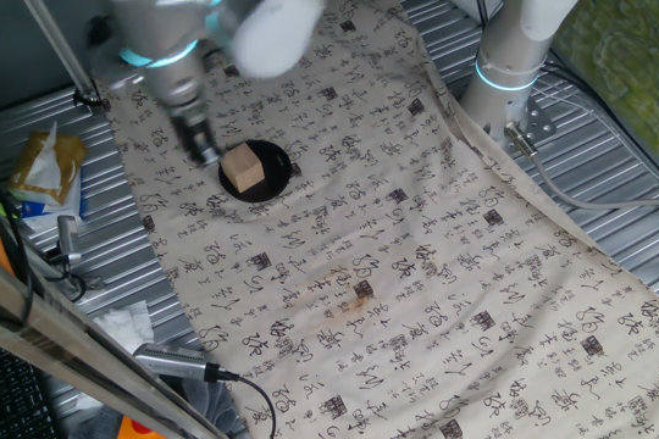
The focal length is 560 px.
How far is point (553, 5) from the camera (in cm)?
89.6
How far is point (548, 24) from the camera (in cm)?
94.1
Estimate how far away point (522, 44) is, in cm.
97.7
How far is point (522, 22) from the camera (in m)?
0.933
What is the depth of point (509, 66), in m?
1.027
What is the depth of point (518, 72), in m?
1.038
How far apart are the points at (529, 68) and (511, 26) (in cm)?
10.6
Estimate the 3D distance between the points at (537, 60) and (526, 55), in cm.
3.6
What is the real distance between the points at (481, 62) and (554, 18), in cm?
17.2
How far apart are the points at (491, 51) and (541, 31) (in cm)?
10.5
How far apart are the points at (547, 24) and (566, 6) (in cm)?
4.0
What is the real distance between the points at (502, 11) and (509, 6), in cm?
2.9
